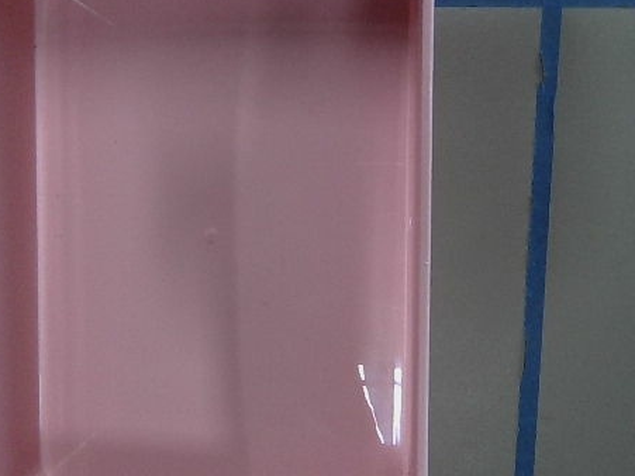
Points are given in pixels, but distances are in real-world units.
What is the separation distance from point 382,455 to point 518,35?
0.245 metres

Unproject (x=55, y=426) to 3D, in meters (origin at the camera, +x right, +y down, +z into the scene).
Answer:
(-0.160, 0.114, 0.404)

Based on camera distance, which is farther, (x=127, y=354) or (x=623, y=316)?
(x=127, y=354)

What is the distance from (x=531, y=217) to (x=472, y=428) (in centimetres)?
12.2

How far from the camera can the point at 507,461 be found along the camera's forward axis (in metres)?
0.369

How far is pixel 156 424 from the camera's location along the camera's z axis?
395mm

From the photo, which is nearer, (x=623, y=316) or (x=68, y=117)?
(x=623, y=316)

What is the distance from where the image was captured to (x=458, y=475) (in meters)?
0.373

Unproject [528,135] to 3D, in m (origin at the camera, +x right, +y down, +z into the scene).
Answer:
(0.114, -0.055, 0.350)

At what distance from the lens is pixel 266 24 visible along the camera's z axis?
1.186 ft

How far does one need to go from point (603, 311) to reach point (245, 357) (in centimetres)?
20.0

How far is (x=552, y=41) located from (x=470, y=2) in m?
0.049

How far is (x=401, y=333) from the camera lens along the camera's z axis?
1.209 ft

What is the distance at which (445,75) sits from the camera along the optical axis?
1.157ft

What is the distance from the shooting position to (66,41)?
379mm

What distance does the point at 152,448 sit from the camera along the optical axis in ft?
1.303

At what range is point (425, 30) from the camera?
9.98 inches

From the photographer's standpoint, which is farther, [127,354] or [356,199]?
[127,354]

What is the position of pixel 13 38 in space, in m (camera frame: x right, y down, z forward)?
(-0.173, -0.113, 0.365)

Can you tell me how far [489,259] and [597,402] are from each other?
0.097 meters

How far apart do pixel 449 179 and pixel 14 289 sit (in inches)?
10.09
